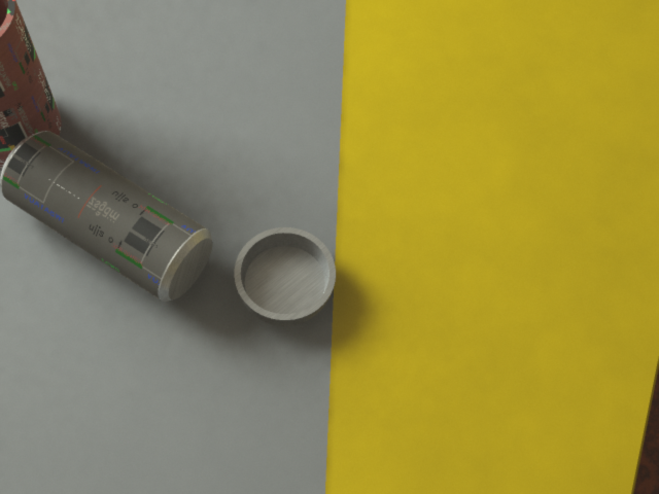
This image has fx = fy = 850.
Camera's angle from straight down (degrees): 26
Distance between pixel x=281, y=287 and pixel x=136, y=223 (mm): 103
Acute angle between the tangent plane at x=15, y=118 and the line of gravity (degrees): 1
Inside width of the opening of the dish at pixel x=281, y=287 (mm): 56
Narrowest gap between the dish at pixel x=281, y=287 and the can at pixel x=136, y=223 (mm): 18
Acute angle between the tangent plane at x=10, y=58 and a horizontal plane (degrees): 90
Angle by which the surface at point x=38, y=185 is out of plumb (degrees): 57
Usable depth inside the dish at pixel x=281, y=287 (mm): 16
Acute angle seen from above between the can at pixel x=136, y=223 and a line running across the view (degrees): 33
